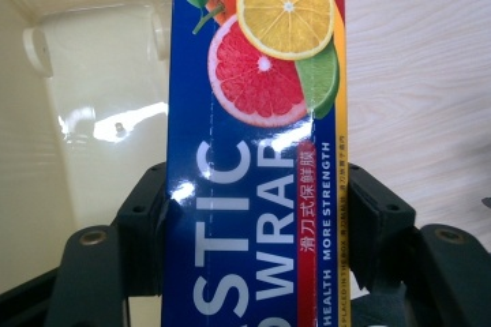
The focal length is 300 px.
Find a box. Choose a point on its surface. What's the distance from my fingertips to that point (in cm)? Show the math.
Where the fingertips would meet: at (249, 183), depth: about 11.4 cm
Box: at (257, 267), depth: about 8.0 cm
Ahead = object depth - fingertip depth = 8.0 - 11.4 = -3.4 cm
Right of the fingertips: about -0.1 cm
Down from the fingertips: about 2.1 cm
Straight-line distance = sqrt(ahead^2 + right^2 + down^2) = sqrt((-3.4)^2 + (-0.1)^2 + 2.1^2) = 4.0 cm
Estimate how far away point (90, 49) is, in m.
0.341
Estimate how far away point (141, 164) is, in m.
0.353
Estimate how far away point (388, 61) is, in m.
0.403
